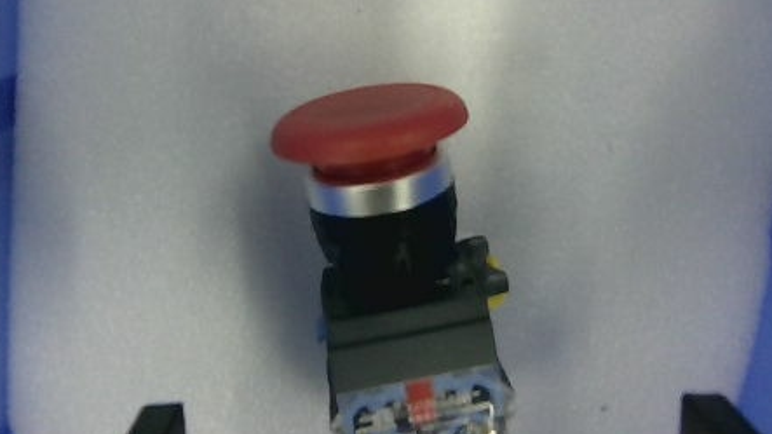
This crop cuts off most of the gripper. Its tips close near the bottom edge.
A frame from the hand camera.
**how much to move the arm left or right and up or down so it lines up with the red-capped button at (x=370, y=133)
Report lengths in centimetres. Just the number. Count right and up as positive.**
-1.1, +5.7

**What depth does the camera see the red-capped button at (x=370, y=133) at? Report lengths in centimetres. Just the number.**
14.6

